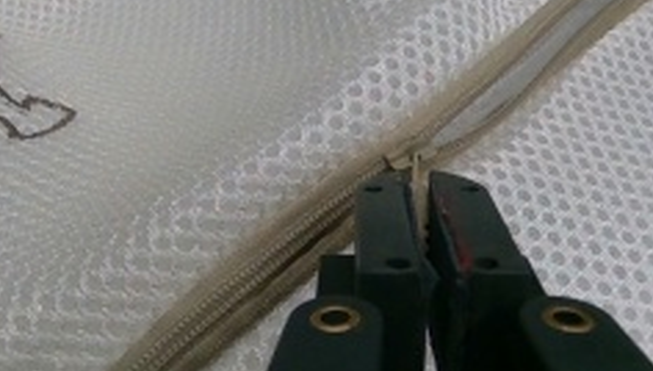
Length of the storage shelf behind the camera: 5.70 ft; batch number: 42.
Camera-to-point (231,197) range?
Roughly 11.5 centimetres.
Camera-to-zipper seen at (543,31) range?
Roughly 14.0 centimetres.
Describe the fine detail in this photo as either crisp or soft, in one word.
Soft
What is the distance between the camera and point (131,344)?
Roughly 10.9 centimetres.
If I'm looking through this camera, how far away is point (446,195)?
Roughly 9.6 centimetres.
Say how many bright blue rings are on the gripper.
Two, but they're brass-coloured, not blue.
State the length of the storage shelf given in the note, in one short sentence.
The storage shelf is 5.70 ft long.
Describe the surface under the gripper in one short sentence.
It is a white mesh fabric with small holes in it.
